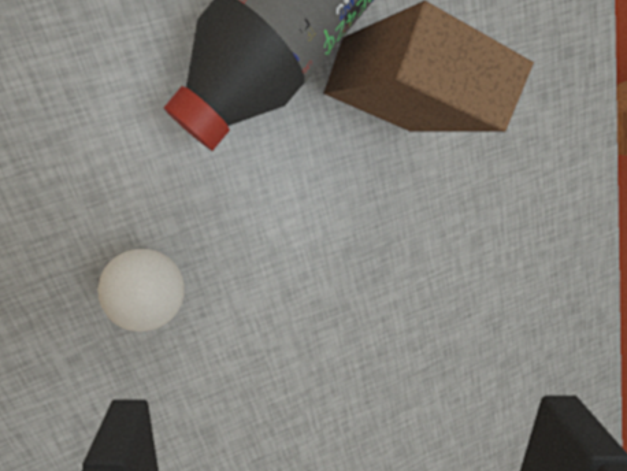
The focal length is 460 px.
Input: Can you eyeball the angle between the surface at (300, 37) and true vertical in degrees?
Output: 71
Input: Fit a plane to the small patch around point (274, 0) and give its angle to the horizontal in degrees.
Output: 18
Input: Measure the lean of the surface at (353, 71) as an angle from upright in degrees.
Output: 0
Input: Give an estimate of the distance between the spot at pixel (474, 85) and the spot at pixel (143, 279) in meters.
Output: 0.172
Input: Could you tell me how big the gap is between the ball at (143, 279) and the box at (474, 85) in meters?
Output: 0.124
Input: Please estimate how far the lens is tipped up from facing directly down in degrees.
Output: 24
